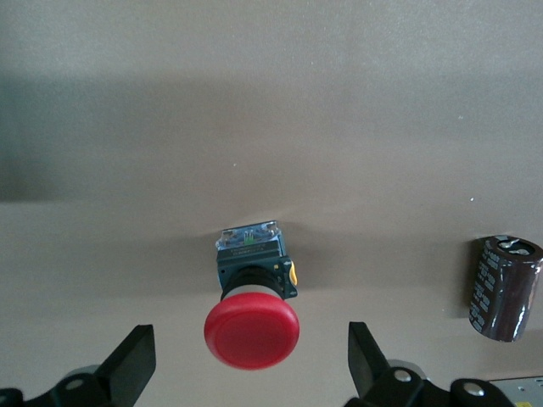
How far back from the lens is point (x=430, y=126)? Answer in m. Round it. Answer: Estimated at 0.18m.
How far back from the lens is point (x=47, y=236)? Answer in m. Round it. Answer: Estimated at 0.19m.
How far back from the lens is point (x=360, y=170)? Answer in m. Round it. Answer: Estimated at 0.19m.
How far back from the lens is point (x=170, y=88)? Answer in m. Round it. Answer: Estimated at 0.16m.
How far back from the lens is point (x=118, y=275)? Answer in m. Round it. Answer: Estimated at 0.20m.
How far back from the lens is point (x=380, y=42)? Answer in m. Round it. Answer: Estimated at 0.16m.
